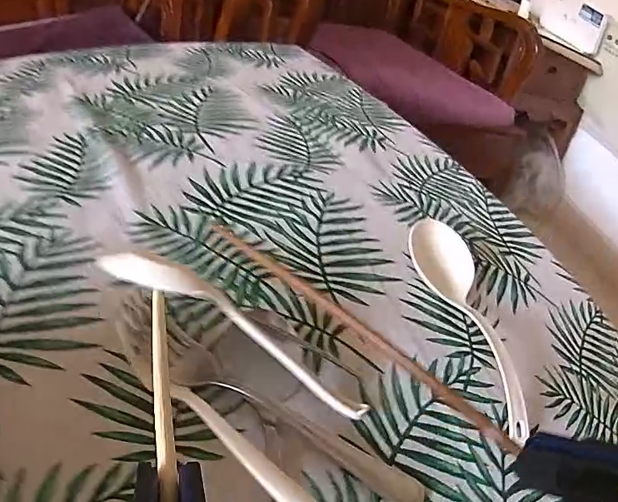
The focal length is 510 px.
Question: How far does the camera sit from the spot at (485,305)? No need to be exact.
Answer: about 0.37 m

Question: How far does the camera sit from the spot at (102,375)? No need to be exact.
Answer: about 0.23 m

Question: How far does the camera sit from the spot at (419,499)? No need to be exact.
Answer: about 0.23 m

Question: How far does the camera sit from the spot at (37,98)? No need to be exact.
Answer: about 0.44 m

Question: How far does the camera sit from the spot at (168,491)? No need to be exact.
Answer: about 0.10 m

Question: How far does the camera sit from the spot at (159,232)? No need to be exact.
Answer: about 0.33 m

